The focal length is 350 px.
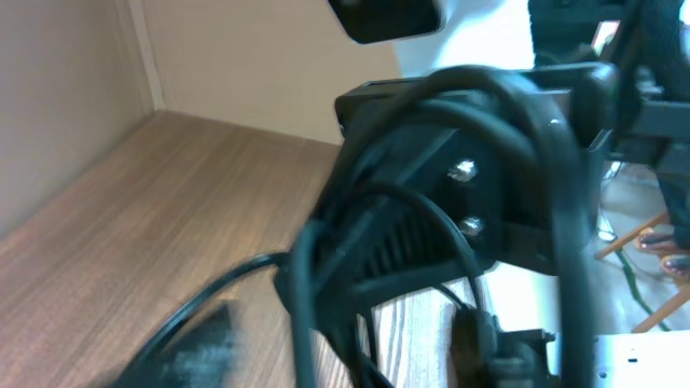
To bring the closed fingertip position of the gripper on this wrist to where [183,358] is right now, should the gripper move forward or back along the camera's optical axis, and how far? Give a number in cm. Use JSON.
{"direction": "back", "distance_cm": 2.6}

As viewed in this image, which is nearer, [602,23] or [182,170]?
[602,23]

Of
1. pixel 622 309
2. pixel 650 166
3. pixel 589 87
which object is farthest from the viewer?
pixel 622 309

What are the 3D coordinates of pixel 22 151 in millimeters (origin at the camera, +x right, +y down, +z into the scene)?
(-533, -71, 570)

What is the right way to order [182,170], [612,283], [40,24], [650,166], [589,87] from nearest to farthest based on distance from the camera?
[589,87], [650,166], [40,24], [182,170], [612,283]

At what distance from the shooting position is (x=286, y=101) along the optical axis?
81.5 centimetres

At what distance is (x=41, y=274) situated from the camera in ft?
1.693

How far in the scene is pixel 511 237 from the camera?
123mm

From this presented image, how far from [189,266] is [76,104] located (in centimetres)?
39.7

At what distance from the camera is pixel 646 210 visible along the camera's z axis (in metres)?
2.011

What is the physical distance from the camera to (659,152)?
15.4 cm

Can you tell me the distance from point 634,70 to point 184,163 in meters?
0.755

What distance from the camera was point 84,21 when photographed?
63.3 cm

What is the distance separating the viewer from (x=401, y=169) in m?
0.103

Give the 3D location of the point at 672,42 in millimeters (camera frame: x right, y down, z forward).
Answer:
(135, -63, 143)

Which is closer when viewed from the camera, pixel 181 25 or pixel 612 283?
pixel 181 25

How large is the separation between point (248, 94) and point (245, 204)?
0.964ft

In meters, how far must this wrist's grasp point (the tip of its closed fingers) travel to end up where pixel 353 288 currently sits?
0.011

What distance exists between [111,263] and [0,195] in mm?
210

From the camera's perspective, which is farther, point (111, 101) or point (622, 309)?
point (622, 309)

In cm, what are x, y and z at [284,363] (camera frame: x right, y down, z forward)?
(-8.3, 22.8, 46.8)

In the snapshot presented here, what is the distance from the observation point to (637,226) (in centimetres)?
181.3

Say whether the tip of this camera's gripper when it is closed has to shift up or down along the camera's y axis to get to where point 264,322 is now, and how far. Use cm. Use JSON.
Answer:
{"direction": "down", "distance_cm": 15.2}

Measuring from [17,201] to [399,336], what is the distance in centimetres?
66.4

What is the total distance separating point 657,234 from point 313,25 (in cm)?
175.8

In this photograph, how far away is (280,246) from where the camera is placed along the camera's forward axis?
2.011 feet

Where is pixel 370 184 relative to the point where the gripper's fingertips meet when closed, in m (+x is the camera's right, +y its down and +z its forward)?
(0.008, -0.037, 0.006)
